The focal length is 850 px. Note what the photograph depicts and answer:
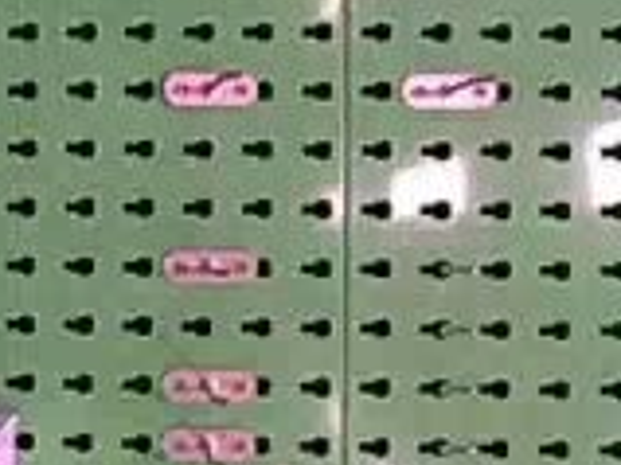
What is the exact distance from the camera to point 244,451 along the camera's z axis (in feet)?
2.347

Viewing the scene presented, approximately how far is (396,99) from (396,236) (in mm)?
115

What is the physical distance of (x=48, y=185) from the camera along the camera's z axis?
68.4 cm

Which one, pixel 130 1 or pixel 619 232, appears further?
pixel 619 232

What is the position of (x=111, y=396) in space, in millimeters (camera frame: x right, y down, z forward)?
(-167, 138, 694)

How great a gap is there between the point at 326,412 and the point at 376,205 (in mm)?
185

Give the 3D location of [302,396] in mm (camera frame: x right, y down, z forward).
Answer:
(-9, 137, 724)

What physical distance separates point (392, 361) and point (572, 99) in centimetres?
26.5

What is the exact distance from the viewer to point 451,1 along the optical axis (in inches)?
29.51

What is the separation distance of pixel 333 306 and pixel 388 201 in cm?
10.9

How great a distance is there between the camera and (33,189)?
2.233 ft

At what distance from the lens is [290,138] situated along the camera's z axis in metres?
0.723

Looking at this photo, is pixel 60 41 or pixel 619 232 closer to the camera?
pixel 60 41

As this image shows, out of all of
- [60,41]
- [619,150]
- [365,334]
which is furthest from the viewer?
[619,150]

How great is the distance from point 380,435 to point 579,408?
0.548ft

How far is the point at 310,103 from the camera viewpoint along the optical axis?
2.381 feet

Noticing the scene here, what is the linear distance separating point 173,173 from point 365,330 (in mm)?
221

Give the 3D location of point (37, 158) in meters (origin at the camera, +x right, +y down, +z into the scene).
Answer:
(-0.228, -0.063, 0.680)

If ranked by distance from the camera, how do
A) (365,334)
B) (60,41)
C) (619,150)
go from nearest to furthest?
(60,41), (365,334), (619,150)

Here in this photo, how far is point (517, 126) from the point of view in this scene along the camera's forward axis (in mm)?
760

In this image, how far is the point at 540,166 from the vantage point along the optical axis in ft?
2.504

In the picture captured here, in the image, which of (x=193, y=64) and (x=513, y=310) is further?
(x=513, y=310)

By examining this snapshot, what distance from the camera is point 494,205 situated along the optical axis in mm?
784
